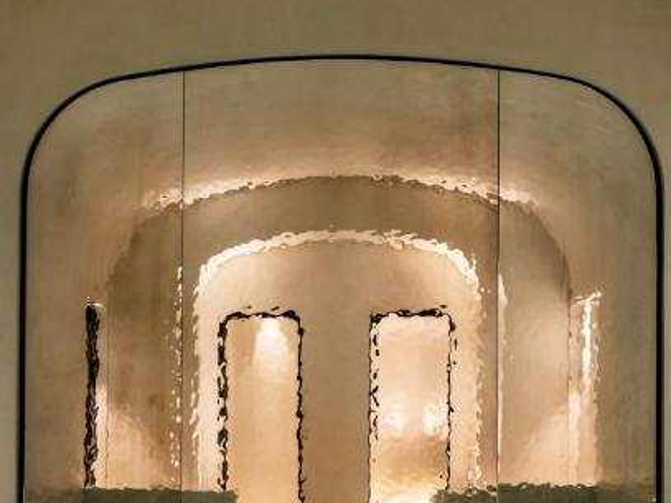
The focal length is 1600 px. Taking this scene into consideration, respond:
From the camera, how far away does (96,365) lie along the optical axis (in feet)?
34.1

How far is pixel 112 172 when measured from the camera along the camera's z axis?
1050cm

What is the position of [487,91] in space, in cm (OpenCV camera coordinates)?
(99, -105, 1052)

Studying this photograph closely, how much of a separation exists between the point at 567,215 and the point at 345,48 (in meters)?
1.81

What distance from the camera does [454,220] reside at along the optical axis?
34.2ft

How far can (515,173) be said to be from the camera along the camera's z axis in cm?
1047

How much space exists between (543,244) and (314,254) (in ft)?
4.90

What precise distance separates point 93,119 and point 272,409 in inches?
88.0

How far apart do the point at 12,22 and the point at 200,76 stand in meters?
1.27

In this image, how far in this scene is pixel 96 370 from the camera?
1041cm

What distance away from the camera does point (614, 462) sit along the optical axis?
10.2m

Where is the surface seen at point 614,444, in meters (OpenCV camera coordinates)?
(1.79, 1.24, 10.25)

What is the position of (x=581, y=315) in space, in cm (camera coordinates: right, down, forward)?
(159, 42, 1035)

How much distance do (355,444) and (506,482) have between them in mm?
1010

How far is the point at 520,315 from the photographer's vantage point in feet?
34.0

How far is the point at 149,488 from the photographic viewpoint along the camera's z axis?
1029 centimetres

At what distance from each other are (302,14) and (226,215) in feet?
4.59

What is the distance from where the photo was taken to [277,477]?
10.3 m
